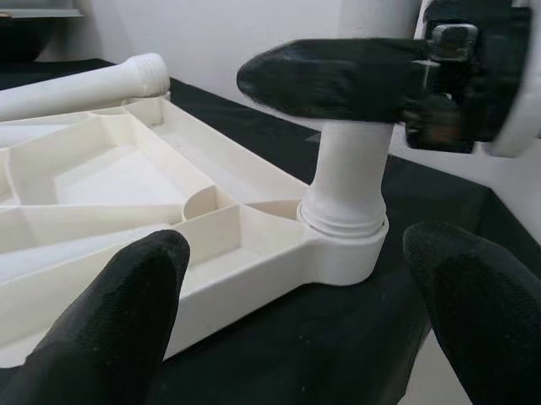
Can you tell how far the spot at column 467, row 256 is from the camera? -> 75 millimeters
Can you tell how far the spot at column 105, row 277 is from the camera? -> 70 millimeters
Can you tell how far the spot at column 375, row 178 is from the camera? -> 197 millimeters
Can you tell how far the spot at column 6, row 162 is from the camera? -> 275 millimeters
